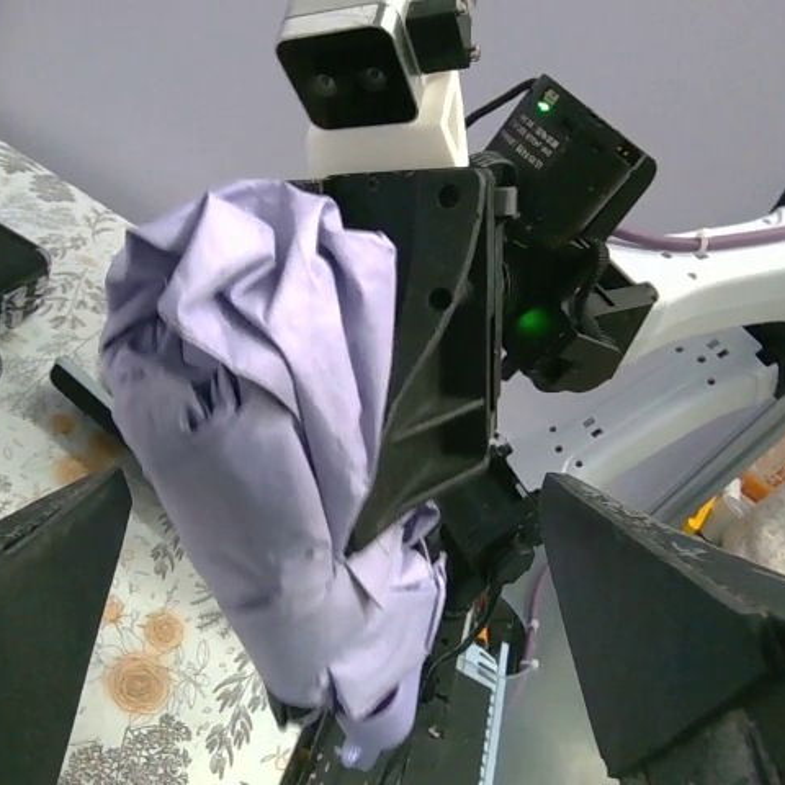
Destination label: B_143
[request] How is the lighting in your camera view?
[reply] The scene is evenly and fairly brightly lit.
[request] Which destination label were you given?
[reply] B_143
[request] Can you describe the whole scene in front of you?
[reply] A white robot arm with a black gripper is holding a bundle of crumpled lavender fabric near a surface covered in a floral print. My own two dark gripper fingers show at the left and right edges. Behind everything is a plain pale wall, with a few colourful items partly visible at the right.
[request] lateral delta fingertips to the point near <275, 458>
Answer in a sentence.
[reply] The TCP must translate sideways to align with the point near <275, 458>, by 11 mm left.
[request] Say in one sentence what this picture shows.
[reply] It shows another robot arm's black gripper with a crumpled light purple cloth, beside a flower-patterned surface, seen between my own gripper fingers.
